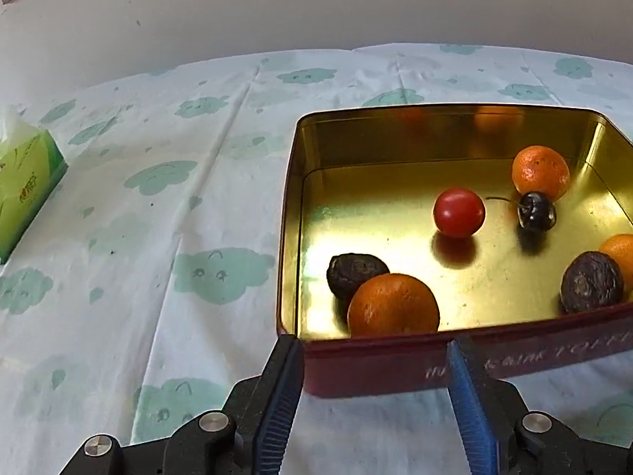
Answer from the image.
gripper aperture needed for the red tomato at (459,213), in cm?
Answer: 3.1 centimetres
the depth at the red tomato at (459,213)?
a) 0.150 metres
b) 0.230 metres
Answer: b)
